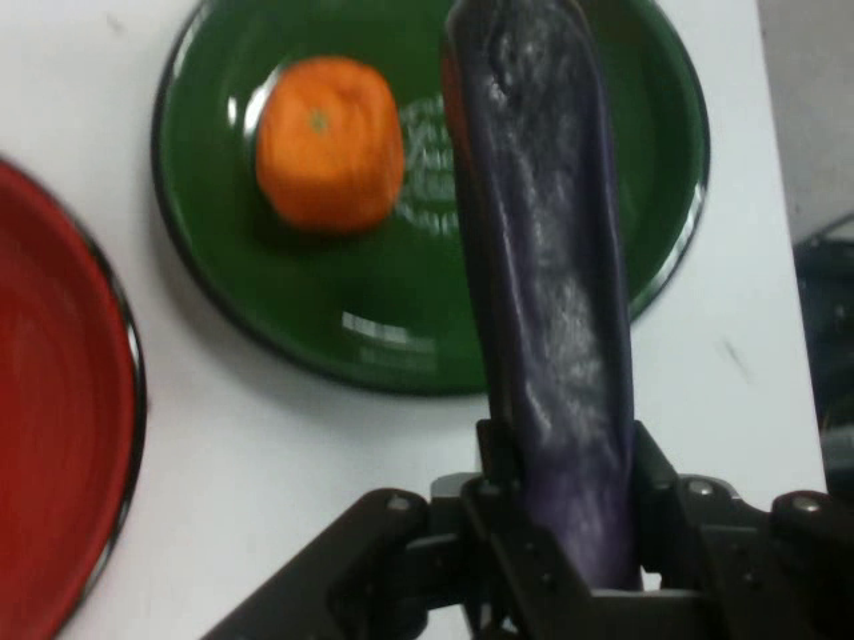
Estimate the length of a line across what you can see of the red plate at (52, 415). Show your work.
Physical size ≈ 14.2 cm
Opposite edges: (73, 218), (73, 614)
Apparent size = 614 − 218 = 396 px
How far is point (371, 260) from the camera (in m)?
0.344
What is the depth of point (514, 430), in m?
0.159
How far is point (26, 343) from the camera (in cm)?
32.4
